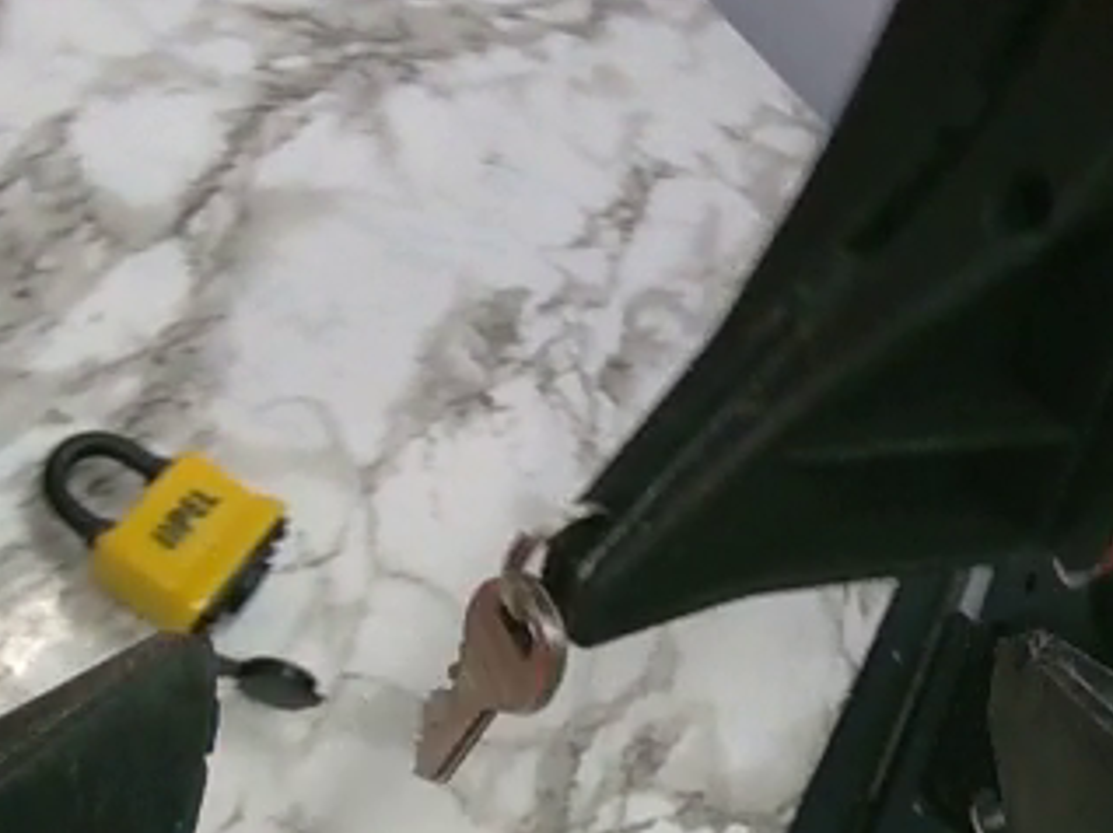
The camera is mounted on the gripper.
Prompt: Suppose I flip the picture like a mirror. Where does the key @ <512, 656> land relative to the padlock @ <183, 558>: left or right?
[1] right
[2] left
Response: 2

Prompt: If you stood where the camera is, facing the same way, which way, right or left, would you turn your head to look straight at the padlock?
[1] right
[2] left
Response: 2

